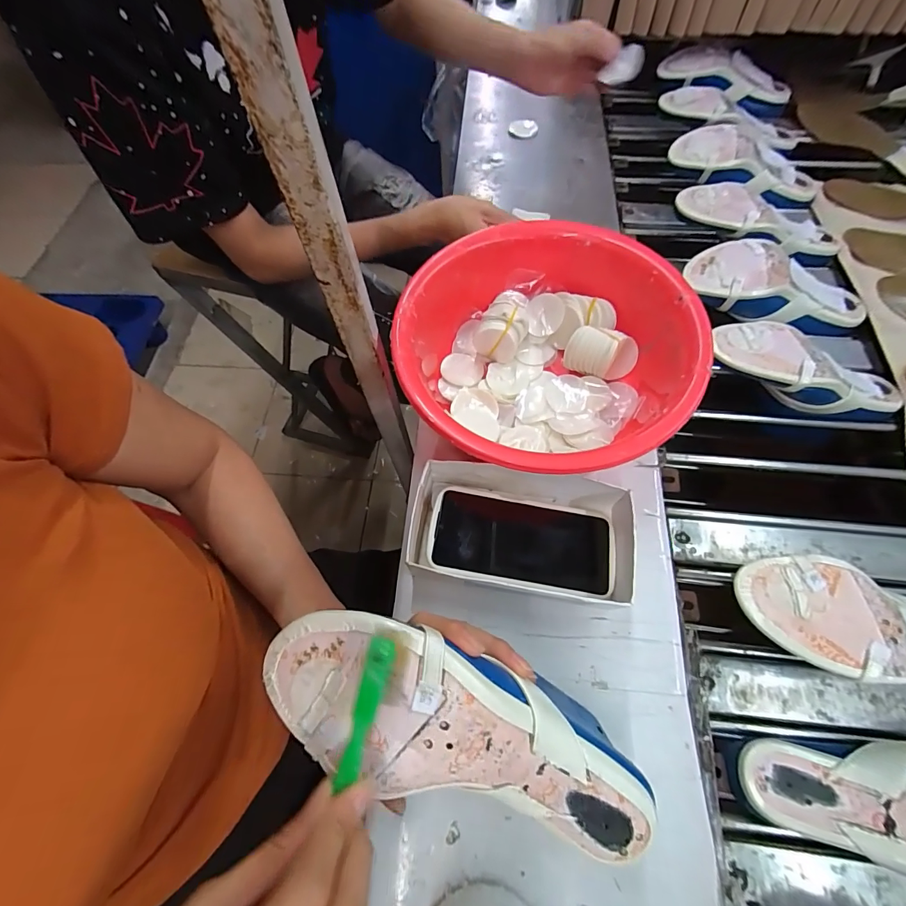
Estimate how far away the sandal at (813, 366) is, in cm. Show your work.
Opposite edges: (717, 326), (884, 419)
Real span parallel to the image plane ≈ 21.3 cm
Span in the image = √((884 - 717)² + (419 - 326)²) = 191 px
Focal length ≈ 420 px
Distance from the camera = focal length × real span / span in the image = 420 × 21.3 / 191 = 46.8 cm
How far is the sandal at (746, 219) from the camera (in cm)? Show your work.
Opposite edges: (681, 190), (838, 251)
Real span parallel to the image plane ≈ 23.3 cm
Span in the image = √((838 - 681)² + (251 - 190)²) = 168 px
Distance from the camera = focal length × real span / span in the image = 420 × 23.3 / 168 = 58.2 cm
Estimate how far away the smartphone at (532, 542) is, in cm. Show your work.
Opposite edges: (434, 526), (610, 559)
Real span parallel to the image plane ≈ 16.3 cm
Span in the image = √((610 - 434)² + (559 - 526)²) = 179 px
Distance from the camera = focal length × real span / span in the image = 420 × 16.3 / 179 = 38.2 cm
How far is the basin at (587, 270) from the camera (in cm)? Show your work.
Opposite edges: (390, 345), (712, 345)
Real span parallel to the image plane ≈ 32.5 cm
Span in the image = 712 - 390 = 322 px
Distance from the camera = focal length × real span / span in the image = 420 × 32.5 / 322 = 42.4 cm
